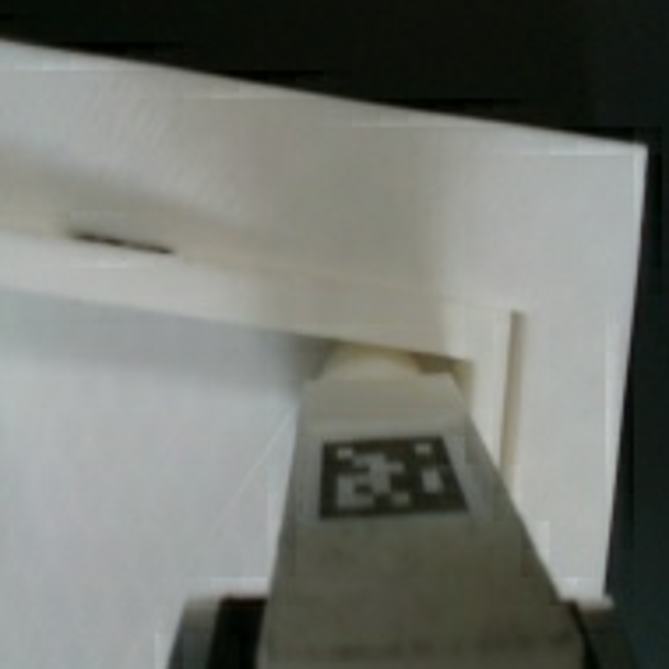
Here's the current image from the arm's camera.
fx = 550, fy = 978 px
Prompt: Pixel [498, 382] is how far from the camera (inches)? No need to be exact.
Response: 4 in

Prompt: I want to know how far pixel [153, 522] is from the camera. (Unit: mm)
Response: 152 mm

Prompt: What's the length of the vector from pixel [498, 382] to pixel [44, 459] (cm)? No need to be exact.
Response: 12 cm

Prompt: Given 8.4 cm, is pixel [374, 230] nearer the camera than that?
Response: no

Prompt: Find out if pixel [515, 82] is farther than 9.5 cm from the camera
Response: yes

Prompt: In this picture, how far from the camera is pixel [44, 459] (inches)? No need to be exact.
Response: 6 in

